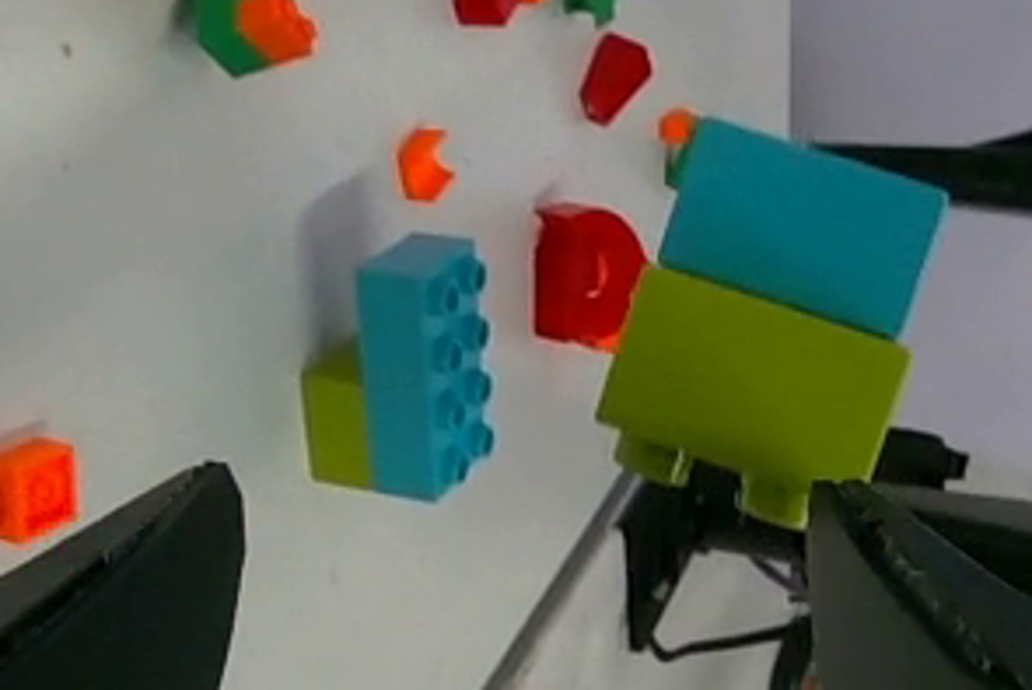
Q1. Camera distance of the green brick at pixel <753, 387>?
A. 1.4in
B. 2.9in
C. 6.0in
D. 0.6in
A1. C. 6.0in

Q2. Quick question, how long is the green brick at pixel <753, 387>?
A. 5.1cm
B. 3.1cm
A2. B. 3.1cm

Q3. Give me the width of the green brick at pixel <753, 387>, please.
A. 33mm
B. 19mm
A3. B. 19mm

